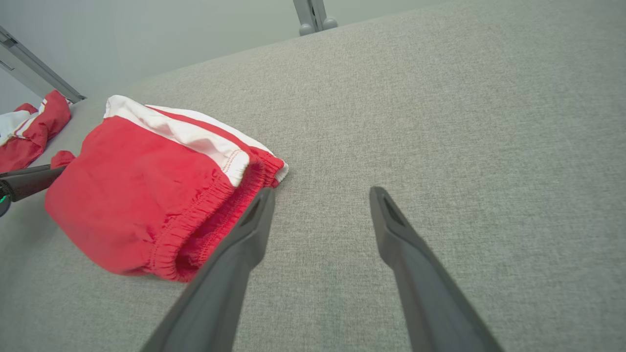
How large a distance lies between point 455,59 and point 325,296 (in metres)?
0.25

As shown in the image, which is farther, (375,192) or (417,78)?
(417,78)

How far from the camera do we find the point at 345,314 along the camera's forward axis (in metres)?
0.15

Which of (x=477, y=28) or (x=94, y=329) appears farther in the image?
(x=477, y=28)

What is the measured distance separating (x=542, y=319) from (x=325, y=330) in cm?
11.8

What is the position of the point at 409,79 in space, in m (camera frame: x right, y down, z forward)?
(0.094, -0.094, 0.235)

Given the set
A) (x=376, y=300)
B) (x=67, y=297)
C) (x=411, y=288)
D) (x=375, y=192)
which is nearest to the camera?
(x=411, y=288)

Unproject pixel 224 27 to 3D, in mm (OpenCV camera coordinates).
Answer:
(-263, -443, 706)

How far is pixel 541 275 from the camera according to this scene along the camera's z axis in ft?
0.43

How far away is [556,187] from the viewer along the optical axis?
0.15m

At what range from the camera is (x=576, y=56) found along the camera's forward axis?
0.20m

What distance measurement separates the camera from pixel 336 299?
0.15 m

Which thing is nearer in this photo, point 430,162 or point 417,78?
point 430,162

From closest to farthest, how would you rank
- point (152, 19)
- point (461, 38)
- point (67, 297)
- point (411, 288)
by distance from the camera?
point (411, 288)
point (67, 297)
point (461, 38)
point (152, 19)

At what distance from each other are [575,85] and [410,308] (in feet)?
0.81

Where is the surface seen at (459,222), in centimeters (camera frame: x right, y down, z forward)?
(9.5, 3.0, 15.4)

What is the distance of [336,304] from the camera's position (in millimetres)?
151

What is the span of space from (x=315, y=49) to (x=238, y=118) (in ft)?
0.48

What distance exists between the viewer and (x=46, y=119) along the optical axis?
40.5cm

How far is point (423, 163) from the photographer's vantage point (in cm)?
18.2

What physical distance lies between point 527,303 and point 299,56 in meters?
0.33

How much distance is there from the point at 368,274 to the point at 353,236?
0.03 metres

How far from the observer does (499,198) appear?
15.5 centimetres
